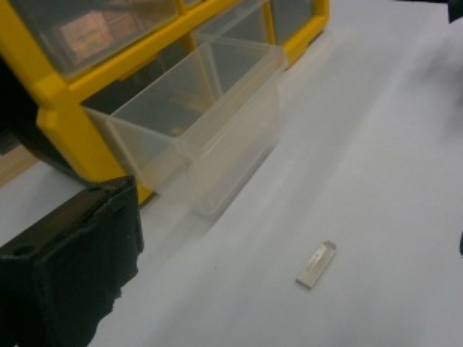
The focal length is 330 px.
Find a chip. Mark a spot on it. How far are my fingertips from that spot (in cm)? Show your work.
Where the fingertips would meet: at (298, 199), depth ≈ 11.4 cm
Chip: at (316, 263), depth ≈ 23.3 cm
Forward = object depth − fingertip depth = 23.3 − 11.4 = 11.9 cm
Right of the fingertips ≈ 2.3 cm
Down from the fingertips ≈ 5.4 cm
Distance = √(forward² + right² + down²) = √(11.9² + 2.3² + 5.4²) = 13.3 cm
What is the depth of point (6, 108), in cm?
26.6
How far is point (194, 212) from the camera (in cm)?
28.2
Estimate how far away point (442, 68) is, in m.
0.38
